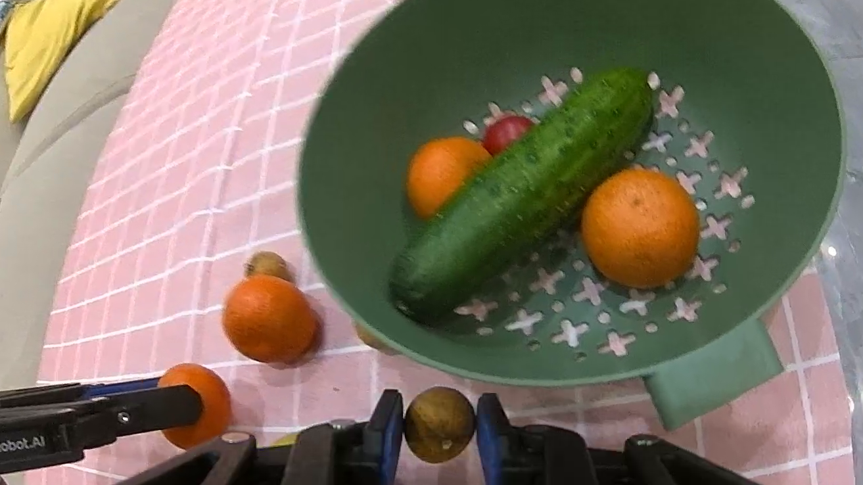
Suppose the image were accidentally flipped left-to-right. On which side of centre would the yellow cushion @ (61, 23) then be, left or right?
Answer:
right
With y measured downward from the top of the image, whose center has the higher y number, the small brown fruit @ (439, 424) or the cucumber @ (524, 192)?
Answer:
the small brown fruit
